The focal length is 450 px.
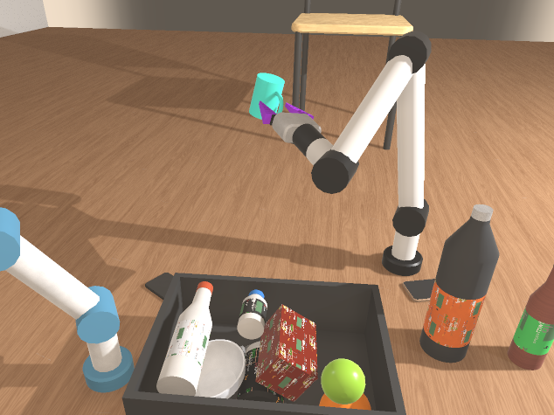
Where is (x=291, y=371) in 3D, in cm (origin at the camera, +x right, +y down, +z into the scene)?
(2.1, 24.7, 66.4)

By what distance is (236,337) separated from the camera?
891mm

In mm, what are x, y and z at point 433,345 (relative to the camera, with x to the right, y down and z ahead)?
(298, 263, 853)

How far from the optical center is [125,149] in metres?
1.791

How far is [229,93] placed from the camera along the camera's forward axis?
8.543ft

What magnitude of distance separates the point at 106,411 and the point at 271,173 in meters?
1.034

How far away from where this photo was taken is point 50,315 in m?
0.933

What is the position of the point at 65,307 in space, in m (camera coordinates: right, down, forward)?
(-0.329, 0.156, 0.676)

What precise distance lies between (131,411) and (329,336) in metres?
0.419

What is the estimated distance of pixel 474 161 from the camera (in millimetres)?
1760

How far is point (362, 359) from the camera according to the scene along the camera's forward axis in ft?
2.793

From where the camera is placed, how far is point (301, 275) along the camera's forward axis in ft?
3.560

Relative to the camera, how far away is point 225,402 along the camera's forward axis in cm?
62.0

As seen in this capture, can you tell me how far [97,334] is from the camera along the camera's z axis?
2.323 feet
